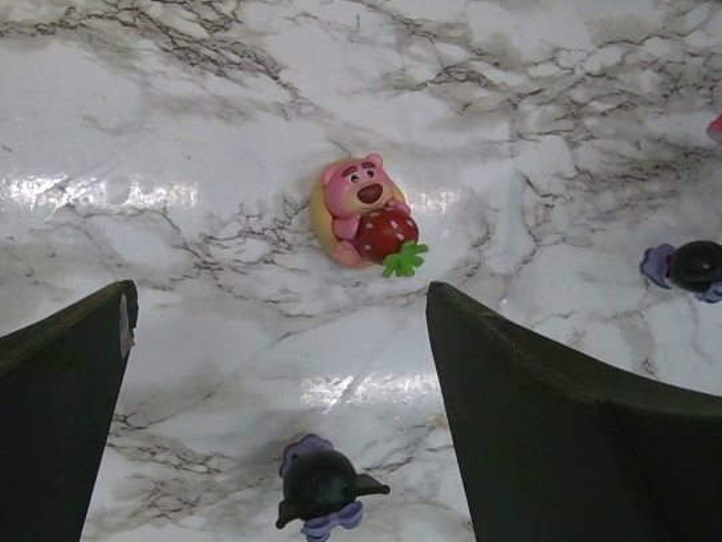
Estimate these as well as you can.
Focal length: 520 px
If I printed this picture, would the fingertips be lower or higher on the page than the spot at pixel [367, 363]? higher
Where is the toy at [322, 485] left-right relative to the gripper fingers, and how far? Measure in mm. right 16
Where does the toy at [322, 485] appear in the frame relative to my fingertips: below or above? below
